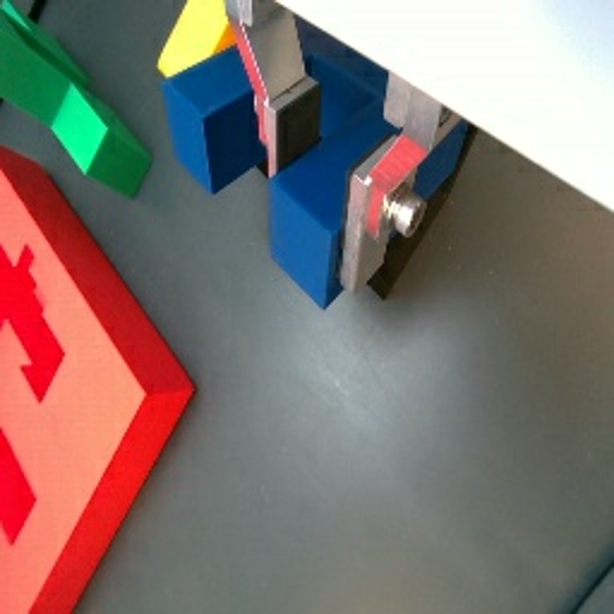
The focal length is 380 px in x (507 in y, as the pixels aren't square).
Question: As seen in the photo, which lies farther from the camera: the spot at pixel <85, 317> or the spot at pixel <504, 396>?
(a) the spot at pixel <85, 317> (b) the spot at pixel <504, 396>
Answer: a

Question: The spot at pixel <125, 22> and the spot at pixel <444, 255>: which is further from the camera?
(a) the spot at pixel <444, 255> (b) the spot at pixel <125, 22>
Answer: b

Question: So how far away from us is the spot at pixel <190, 248> in this picture?
(a) 132 mm (b) 62 mm (c) 29 mm (d) 281 mm
Answer: d

Question: What is the depth separation between the spot at pixel <447, 348> and the spot at pixel <193, 586>, the farther of the two?
(a) 46 mm (b) 94 mm (c) 134 mm (d) 65 mm
Answer: a

Question: Roughly how far is the spot at pixel <504, 396> from the spot at pixel <125, 22> in the actual scene?
(a) 643 mm (b) 363 mm (c) 2021 mm (d) 1140 mm
Answer: b

